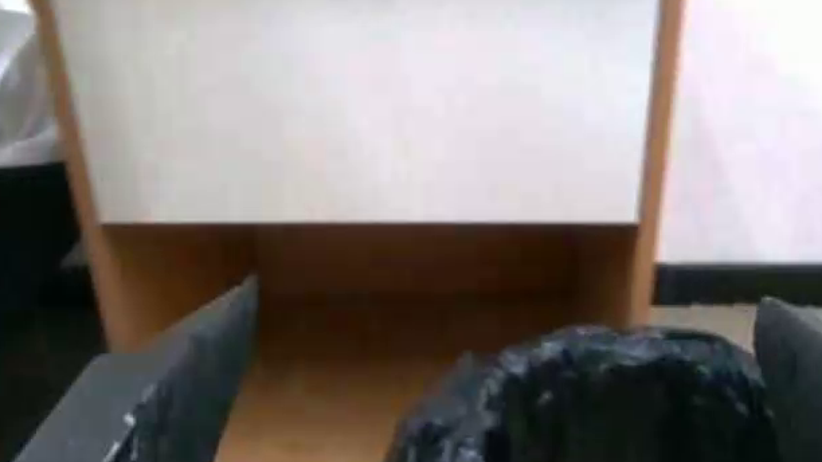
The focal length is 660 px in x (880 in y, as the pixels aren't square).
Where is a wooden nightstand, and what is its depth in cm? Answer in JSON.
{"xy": [372, 87], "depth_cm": 38.8}
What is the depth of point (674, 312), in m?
0.889
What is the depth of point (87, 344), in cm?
85.2
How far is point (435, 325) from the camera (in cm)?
74.6
